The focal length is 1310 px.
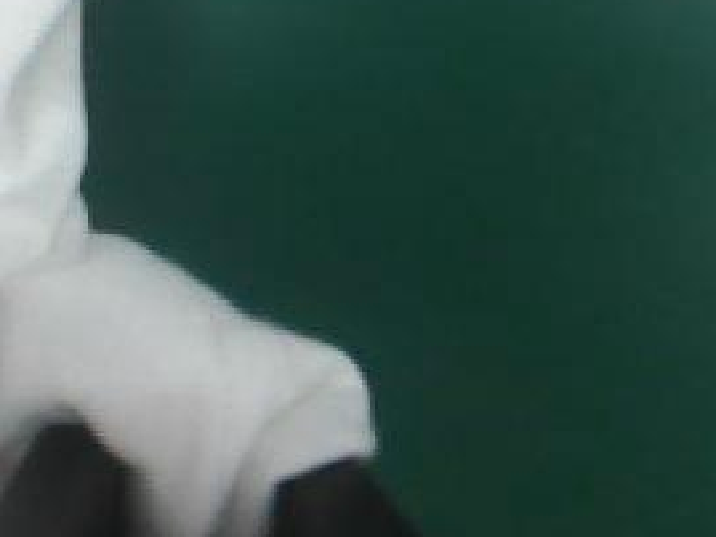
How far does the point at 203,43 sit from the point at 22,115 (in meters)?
0.041

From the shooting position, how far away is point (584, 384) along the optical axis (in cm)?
18.6

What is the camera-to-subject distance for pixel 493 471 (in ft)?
0.632

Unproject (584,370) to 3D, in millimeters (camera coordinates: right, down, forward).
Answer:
(30, 13, 185)

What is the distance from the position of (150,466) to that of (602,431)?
0.325 ft

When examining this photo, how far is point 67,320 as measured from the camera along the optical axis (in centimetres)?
11.1

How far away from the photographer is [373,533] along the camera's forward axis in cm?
9.7

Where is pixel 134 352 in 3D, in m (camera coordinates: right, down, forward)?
(-0.018, 0.007, 0.106)

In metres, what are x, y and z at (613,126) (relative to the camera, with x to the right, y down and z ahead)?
(0.032, -0.018, 0.171)

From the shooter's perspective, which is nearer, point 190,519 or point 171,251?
point 190,519

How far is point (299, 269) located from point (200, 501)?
8.0cm

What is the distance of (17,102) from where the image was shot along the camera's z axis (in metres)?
0.131

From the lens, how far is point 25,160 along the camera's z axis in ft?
0.431

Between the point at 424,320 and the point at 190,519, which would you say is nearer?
the point at 190,519

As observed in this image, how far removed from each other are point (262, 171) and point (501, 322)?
3.8cm

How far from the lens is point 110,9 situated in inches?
6.57

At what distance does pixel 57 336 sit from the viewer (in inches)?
4.32

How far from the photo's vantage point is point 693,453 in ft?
0.620

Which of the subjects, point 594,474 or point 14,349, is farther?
point 594,474

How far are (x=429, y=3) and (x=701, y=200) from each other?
0.139 ft
